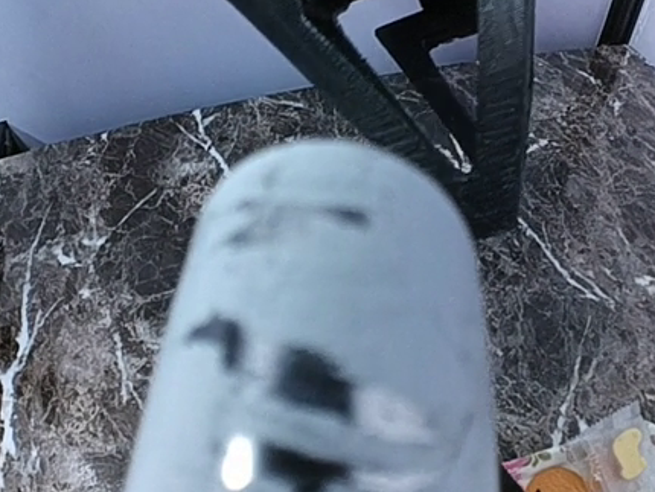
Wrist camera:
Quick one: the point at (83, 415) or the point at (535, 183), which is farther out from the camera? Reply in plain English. The point at (535, 183).
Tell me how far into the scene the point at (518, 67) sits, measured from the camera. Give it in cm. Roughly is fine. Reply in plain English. Somewhere near 9 cm.
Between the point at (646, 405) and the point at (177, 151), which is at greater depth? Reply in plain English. Farther: the point at (177, 151)
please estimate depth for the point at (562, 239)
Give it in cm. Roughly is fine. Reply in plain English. Estimated at 35 cm.
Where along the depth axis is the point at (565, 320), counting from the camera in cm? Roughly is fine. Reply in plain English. About 31 cm.
